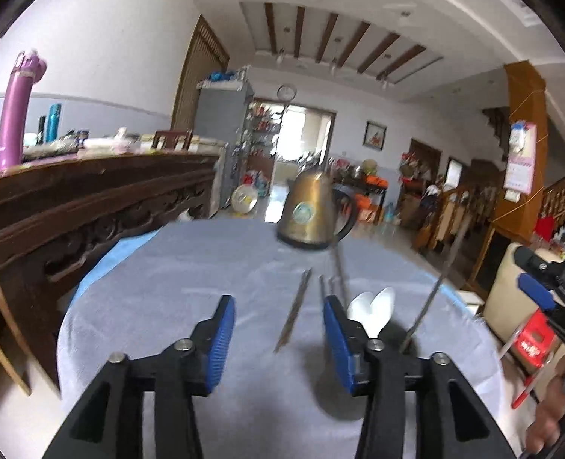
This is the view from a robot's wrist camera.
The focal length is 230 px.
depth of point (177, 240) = 506 millimetres
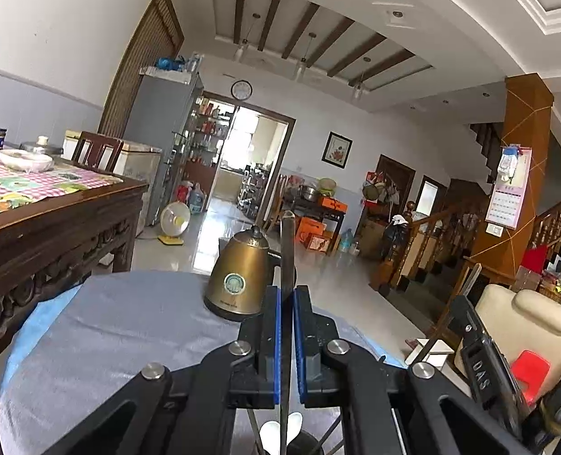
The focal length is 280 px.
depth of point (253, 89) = 4417 millimetres
